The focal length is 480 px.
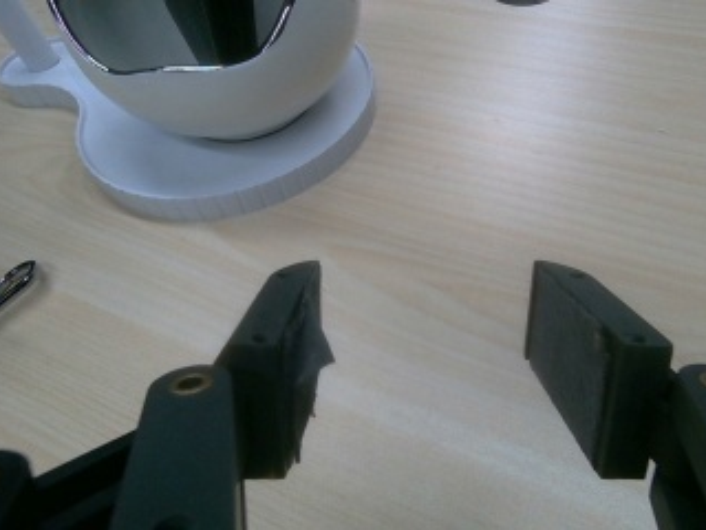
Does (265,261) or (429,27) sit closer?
(265,261)

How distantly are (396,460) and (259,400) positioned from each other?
0.096 m

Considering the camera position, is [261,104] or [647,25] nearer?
[261,104]

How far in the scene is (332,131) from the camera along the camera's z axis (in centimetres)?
23.9

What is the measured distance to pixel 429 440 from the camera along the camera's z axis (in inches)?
6.16

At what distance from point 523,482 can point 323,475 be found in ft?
0.207

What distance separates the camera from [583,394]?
0.078 metres

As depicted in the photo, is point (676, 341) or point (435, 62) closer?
point (676, 341)

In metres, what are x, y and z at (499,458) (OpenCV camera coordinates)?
(0.047, 0.061, 0.149)

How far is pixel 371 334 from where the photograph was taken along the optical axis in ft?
0.600

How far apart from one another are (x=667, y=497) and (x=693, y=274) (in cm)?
14.4

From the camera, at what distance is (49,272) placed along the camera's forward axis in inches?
8.97

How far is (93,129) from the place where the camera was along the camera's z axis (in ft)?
0.877

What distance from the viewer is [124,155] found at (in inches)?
9.83

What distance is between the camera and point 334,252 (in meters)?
0.209

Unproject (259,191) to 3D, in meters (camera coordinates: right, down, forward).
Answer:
(-0.043, -0.034, 0.226)

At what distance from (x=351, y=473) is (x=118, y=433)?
87 mm

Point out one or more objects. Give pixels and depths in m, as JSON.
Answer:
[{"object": "bowl", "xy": [245, 76], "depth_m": 0.190}]
